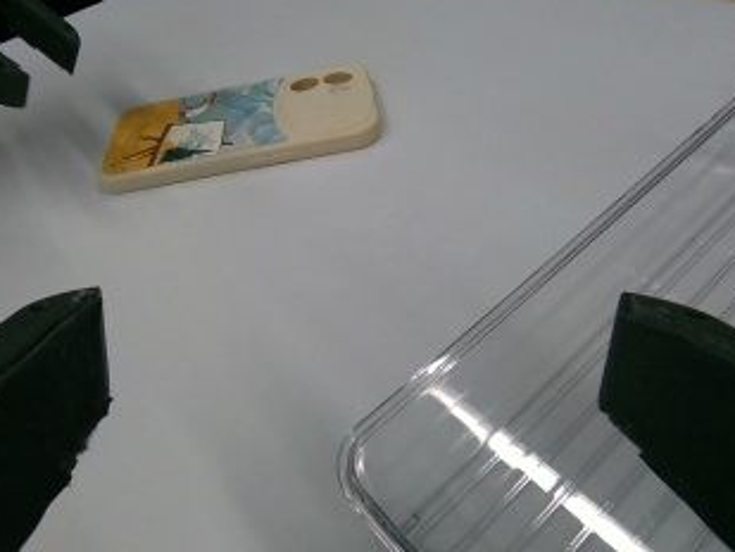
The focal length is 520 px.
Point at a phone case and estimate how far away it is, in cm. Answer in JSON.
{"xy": [274, 120], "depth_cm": 30.3}
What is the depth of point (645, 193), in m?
0.224
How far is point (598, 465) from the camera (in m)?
0.160
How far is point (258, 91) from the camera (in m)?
0.329
